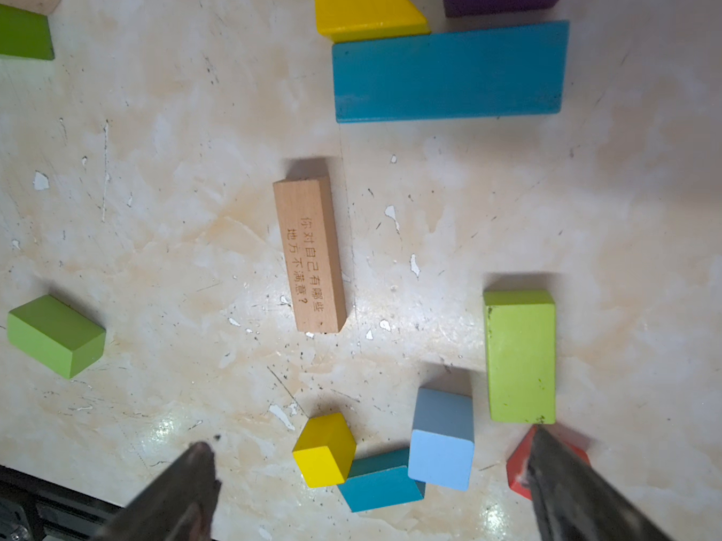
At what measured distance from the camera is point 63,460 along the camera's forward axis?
0.33 metres

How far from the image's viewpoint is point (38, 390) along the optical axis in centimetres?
30.2

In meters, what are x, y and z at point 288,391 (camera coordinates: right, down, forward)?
(-0.045, 0.071, 0.232)

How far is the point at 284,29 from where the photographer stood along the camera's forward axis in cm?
16.4

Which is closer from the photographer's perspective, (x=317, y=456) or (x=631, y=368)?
(x=631, y=368)

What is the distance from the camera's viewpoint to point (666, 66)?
0.429ft

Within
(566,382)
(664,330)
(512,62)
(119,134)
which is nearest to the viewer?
(512,62)

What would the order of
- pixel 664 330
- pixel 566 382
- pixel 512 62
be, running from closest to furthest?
1. pixel 512 62
2. pixel 664 330
3. pixel 566 382

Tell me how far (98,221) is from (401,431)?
0.22 m

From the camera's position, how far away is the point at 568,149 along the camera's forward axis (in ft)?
0.49

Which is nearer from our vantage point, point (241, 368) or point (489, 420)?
point (489, 420)

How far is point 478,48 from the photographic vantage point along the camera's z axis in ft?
0.43

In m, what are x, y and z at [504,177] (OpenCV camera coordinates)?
(0.065, -0.039, 0.159)

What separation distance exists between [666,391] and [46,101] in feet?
1.19

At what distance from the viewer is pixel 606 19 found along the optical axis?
0.430 ft

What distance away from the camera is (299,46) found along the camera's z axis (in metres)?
0.17

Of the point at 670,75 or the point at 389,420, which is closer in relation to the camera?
the point at 670,75

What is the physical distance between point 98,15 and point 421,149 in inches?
7.06

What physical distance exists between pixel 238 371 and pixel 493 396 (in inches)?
6.17

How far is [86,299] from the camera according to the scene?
0.834 feet

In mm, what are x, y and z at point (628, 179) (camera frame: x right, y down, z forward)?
(113, -36, 146)

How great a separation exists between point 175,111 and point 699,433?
0.30 meters

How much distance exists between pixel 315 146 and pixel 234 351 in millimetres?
132
